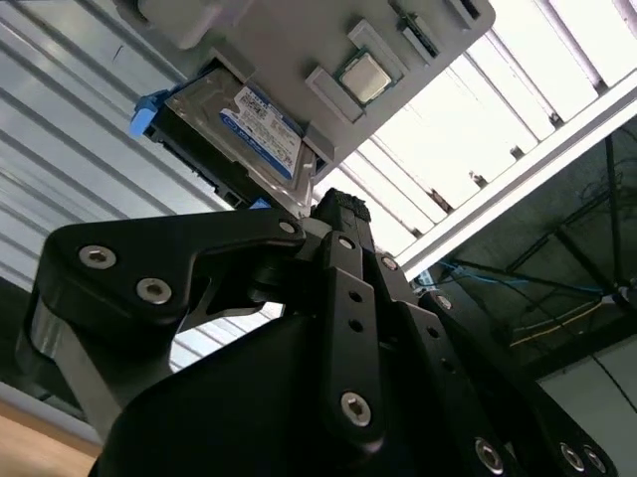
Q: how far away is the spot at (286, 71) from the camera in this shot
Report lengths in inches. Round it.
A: The depth is 13 in.
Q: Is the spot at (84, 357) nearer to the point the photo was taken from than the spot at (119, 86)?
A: yes
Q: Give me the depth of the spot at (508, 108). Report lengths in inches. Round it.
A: I'd say 13 in.
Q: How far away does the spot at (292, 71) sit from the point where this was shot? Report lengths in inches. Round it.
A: The spot at (292, 71) sits about 13 in away.
